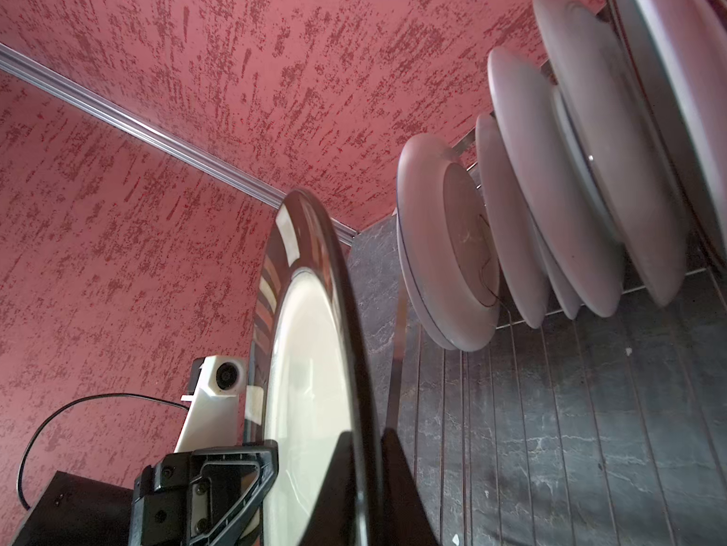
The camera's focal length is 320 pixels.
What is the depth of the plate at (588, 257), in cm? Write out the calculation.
Real size ≈ 17.7 cm
Edges: (497, 47), (612, 314)
Size in pixels = √((612 − 497)² + (314 − 47)²) = 291 px
Depth = focal length × real size ÷ size in pixels = 320 × 17.7 ÷ 291 = 19.5 cm
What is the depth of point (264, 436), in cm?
21.7
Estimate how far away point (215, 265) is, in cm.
77.8
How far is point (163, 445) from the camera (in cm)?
67.4
